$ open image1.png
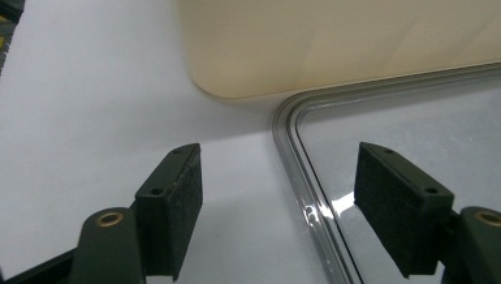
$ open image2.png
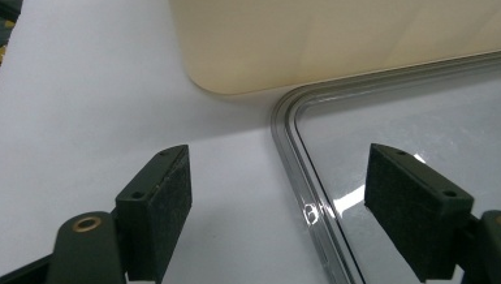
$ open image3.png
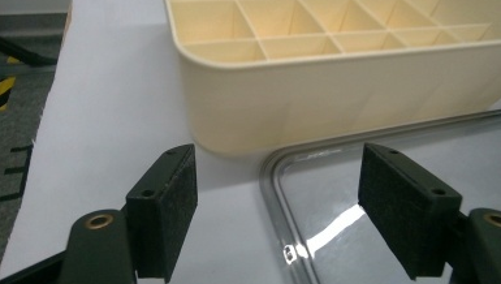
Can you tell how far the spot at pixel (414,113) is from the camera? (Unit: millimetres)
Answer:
219 millimeters
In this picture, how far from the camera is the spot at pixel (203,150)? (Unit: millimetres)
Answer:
195 millimeters
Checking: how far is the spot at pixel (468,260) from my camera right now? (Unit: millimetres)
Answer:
61 millimeters
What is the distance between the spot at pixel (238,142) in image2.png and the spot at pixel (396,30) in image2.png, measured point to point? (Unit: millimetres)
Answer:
99 millimeters
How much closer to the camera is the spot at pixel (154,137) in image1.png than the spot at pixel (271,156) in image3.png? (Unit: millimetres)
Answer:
49 millimeters
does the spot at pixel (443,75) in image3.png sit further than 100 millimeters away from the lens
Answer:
Yep
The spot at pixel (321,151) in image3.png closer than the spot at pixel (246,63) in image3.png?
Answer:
Nope
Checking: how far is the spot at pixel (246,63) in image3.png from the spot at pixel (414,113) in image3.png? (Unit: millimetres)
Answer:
155 millimeters
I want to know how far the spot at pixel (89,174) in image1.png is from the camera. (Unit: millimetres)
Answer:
129 millimeters
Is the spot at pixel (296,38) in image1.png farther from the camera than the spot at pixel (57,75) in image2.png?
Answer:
Nope
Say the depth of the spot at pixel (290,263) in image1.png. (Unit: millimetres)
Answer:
117 millimeters
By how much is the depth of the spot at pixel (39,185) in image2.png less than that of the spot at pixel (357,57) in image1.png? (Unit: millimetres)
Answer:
33 millimeters
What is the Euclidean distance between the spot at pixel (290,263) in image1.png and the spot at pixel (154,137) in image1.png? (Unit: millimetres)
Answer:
89 millimeters
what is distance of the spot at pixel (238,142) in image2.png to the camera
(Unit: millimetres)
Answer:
142 millimeters
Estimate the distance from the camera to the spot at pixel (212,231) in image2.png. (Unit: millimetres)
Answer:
117 millimeters
